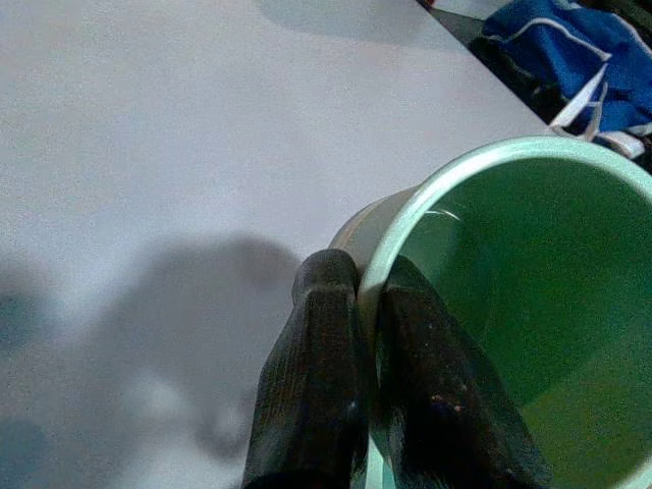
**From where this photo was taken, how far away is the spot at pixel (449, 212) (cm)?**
Roughly 15.2cm

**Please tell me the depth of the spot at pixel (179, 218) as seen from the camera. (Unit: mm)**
Roughly 231mm

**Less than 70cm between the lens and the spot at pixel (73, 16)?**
Yes

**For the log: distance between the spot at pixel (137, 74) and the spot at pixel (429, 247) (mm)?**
Roughly 247mm

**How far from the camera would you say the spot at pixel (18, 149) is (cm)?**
Roughly 22.1cm

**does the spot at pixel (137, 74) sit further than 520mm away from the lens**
No

